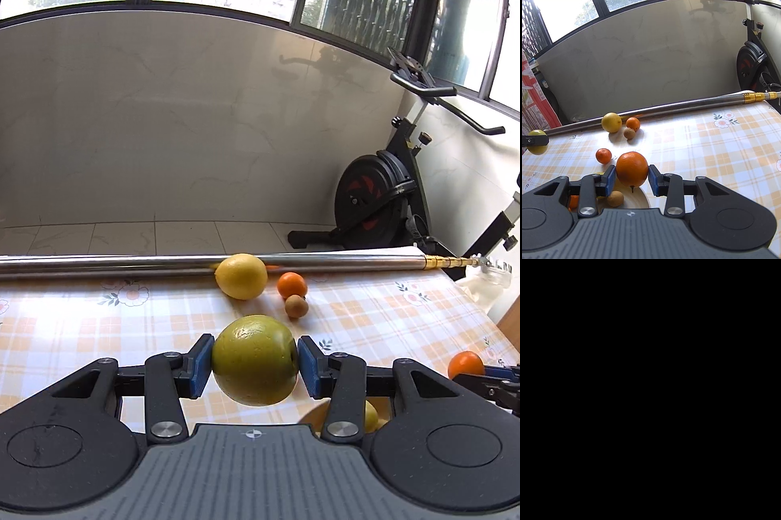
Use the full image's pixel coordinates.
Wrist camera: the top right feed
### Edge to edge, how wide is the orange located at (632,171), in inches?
1.3 inches

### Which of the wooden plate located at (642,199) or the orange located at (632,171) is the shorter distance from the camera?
That's the orange.

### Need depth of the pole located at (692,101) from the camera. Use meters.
That's 0.375 meters.

